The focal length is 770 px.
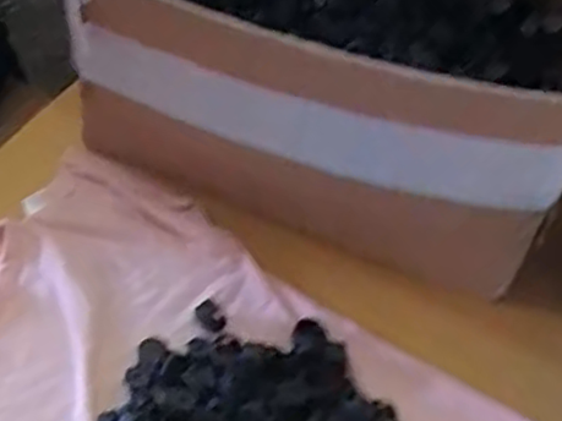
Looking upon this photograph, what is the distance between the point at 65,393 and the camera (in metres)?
0.379

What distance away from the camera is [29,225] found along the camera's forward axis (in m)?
0.434

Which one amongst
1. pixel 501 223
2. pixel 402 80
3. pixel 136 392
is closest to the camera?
pixel 402 80

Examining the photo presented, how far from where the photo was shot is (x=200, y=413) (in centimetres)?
36.6

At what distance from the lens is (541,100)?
0.334 m

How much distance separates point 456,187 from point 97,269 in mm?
195

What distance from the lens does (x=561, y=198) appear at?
38.9 centimetres

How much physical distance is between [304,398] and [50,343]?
13.3 cm

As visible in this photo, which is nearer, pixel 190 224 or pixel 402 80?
pixel 402 80

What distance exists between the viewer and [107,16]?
382 millimetres

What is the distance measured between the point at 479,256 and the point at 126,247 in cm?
19.2

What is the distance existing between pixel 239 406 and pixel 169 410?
0.109ft

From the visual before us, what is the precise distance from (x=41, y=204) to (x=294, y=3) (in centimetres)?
20.2

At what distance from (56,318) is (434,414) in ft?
0.643

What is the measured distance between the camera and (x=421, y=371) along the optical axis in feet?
1.341

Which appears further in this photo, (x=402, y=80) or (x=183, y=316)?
(x=183, y=316)

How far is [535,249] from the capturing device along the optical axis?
41.1 cm

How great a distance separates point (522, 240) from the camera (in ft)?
1.359

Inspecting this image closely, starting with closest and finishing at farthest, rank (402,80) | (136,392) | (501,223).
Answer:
(402,80)
(136,392)
(501,223)

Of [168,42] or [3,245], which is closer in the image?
[168,42]

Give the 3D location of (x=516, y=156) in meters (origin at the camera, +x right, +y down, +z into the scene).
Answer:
(0.106, -0.026, 0.372)

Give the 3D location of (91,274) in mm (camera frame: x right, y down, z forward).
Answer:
(-106, 36, 424)

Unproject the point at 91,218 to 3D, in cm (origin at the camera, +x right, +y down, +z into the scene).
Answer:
(-11.1, 0.5, 44.1)
